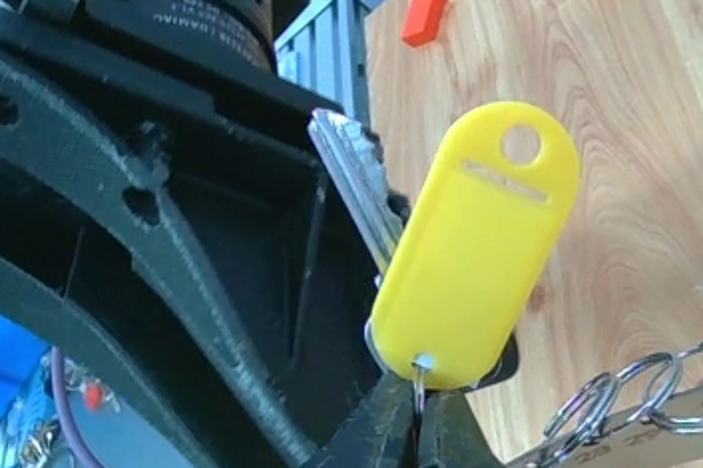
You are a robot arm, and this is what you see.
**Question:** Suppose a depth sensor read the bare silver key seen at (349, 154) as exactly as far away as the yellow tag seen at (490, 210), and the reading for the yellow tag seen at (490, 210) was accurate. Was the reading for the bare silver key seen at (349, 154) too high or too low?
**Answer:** Too low

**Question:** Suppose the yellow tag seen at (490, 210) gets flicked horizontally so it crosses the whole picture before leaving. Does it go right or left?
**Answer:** Left

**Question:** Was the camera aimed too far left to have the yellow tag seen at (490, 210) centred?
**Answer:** Yes

